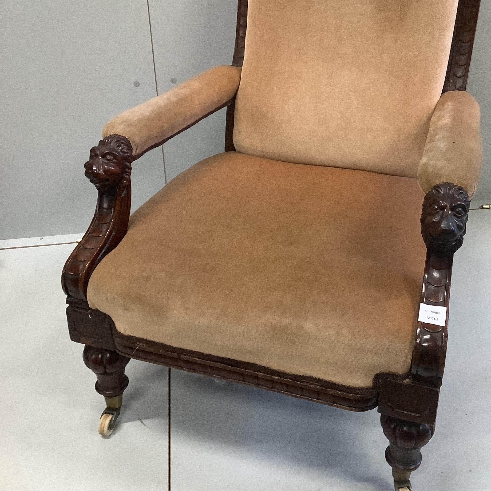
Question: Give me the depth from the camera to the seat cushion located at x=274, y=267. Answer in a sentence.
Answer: From where the picture was taken, the seat cushion located at x=274, y=267 is about 1316 mm away.

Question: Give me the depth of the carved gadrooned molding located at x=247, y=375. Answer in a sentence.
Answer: From where the picture was taken, the carved gadrooned molding located at x=247, y=375 is about 1343 mm away.

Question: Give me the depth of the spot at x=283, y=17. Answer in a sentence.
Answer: From where the picture was taken, the spot at x=283, y=17 is about 1701 mm away.

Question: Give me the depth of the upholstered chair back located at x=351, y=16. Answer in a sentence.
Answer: From where the picture was taken, the upholstered chair back located at x=351, y=16 is about 1661 mm away.

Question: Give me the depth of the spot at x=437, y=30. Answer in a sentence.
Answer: From where the picture was taken, the spot at x=437, y=30 is about 1617 mm away.

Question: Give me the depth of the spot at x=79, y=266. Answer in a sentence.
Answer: From where the picture was taken, the spot at x=79, y=266 is about 1365 mm away.

